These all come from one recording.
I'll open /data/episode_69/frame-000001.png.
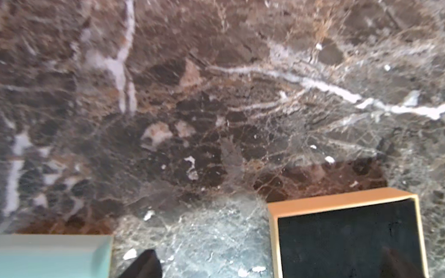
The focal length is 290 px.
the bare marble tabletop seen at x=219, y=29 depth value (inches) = 6.6
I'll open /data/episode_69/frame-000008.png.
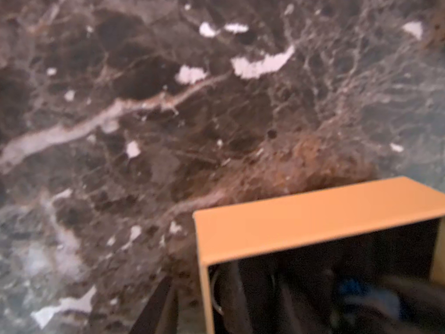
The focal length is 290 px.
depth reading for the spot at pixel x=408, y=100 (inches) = 4.2
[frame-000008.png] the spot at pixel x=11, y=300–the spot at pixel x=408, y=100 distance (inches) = 5.7
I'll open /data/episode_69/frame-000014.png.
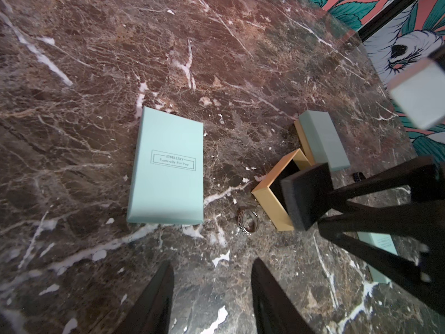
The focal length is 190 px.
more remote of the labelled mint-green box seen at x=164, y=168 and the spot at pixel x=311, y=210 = spot at pixel x=311, y=210
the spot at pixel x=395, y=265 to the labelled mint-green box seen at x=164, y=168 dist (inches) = 6.9
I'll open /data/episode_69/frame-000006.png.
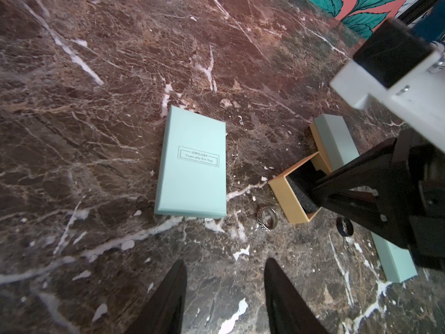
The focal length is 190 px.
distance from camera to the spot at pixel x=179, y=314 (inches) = 3.4
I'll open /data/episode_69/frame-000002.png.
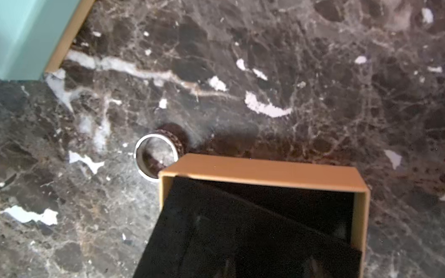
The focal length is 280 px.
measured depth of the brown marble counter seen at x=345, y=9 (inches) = 4.1
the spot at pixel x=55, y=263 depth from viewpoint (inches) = 6.7
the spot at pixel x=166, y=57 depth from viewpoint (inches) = 5.1
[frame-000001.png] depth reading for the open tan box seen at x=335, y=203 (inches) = 5.9
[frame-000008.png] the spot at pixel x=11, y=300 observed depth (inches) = 3.7
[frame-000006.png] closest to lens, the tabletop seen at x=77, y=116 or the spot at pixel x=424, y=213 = spot at pixel x=424, y=213
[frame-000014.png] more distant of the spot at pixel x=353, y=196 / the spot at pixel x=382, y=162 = spot at pixel x=382, y=162
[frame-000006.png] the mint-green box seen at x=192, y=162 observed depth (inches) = 5.7
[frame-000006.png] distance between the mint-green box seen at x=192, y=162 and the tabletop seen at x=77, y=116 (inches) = 3.7
